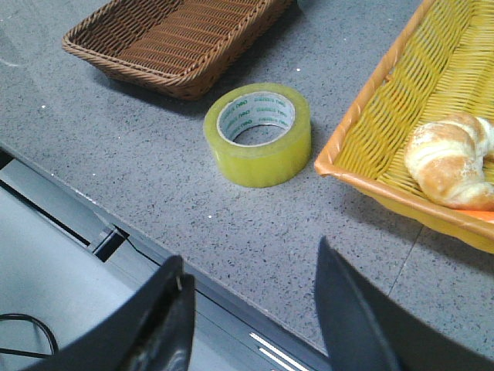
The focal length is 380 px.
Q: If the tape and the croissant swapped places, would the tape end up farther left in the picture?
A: No.
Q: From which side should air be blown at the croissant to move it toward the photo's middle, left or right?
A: Right.
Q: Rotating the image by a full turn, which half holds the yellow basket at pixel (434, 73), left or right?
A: Right.
